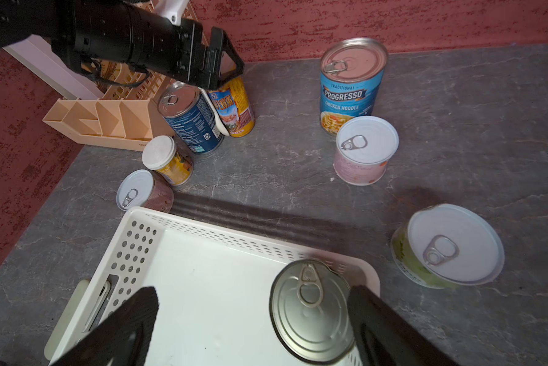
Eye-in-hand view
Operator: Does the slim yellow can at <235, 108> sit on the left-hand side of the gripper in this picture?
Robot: Yes.
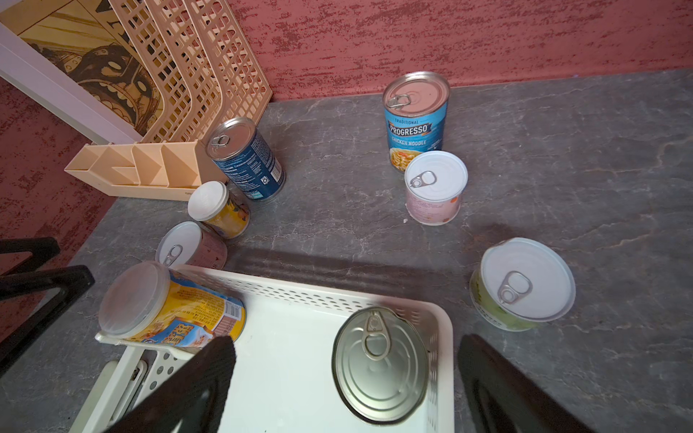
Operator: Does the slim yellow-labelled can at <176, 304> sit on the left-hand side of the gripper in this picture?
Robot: Yes.
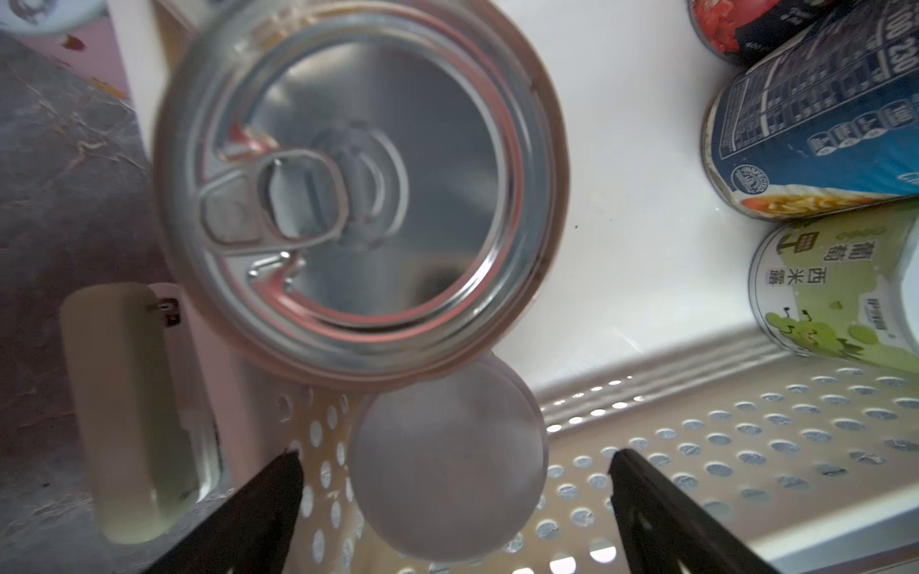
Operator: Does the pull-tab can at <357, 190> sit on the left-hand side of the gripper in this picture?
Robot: Yes.
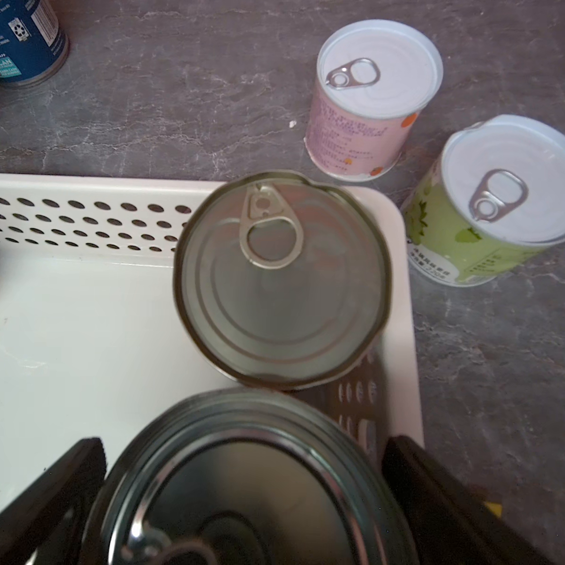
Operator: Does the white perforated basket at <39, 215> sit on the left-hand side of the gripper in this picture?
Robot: Yes.
